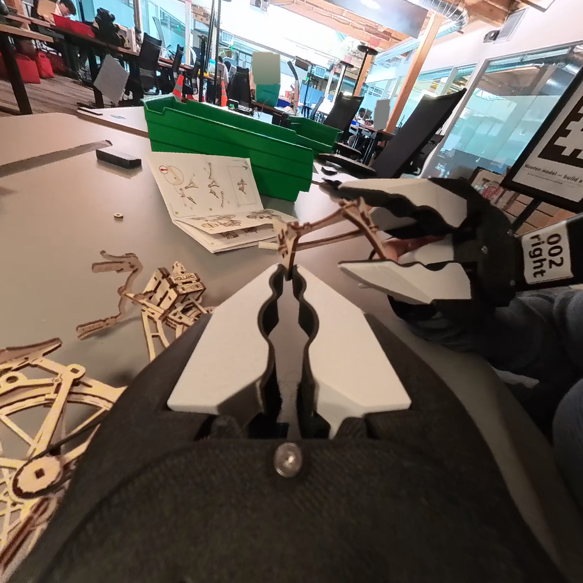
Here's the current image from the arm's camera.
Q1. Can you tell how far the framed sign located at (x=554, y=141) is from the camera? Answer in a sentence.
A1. The z-distance from the camera to the framed sign located at (x=554, y=141) is 70.8 centimetres.

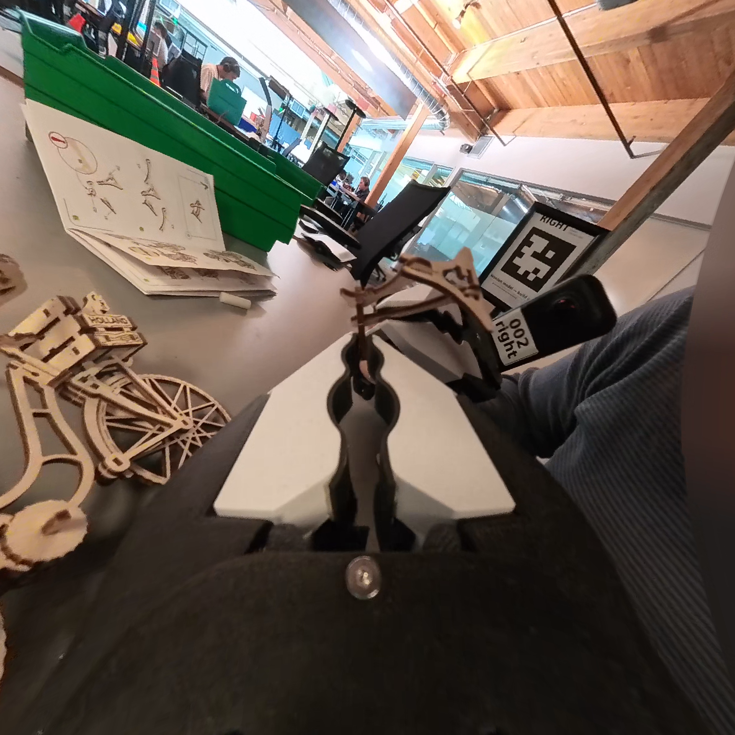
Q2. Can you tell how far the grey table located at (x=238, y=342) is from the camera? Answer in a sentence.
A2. The z-distance from the camera to the grey table located at (x=238, y=342) is 25.5 centimetres.

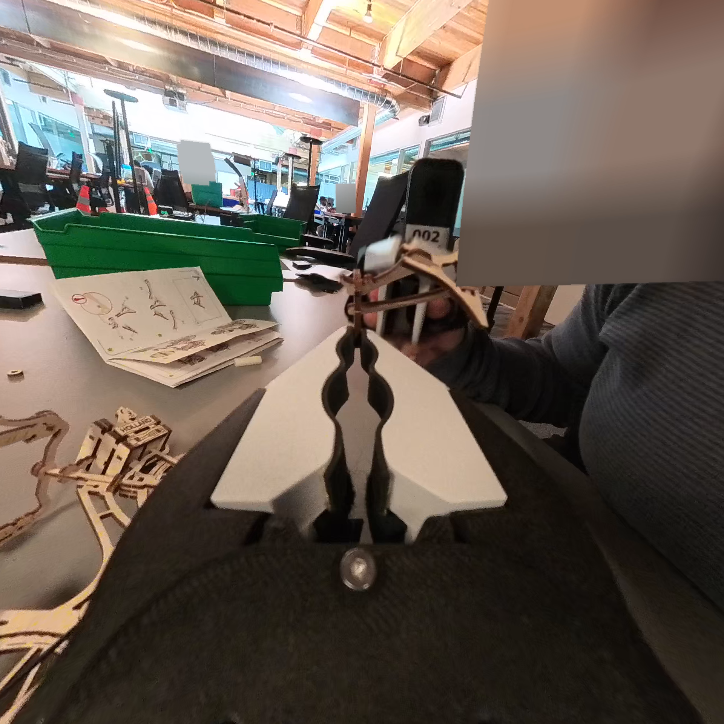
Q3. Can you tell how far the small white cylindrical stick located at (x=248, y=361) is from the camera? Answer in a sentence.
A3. The z-distance from the camera to the small white cylindrical stick located at (x=248, y=361) is 32.5 centimetres.

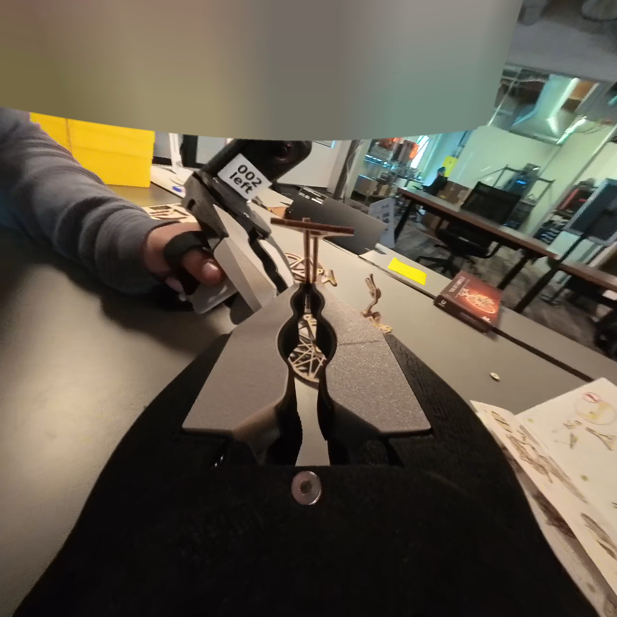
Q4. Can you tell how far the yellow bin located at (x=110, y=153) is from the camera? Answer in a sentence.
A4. The z-distance from the camera to the yellow bin located at (x=110, y=153) is 40.5 centimetres.

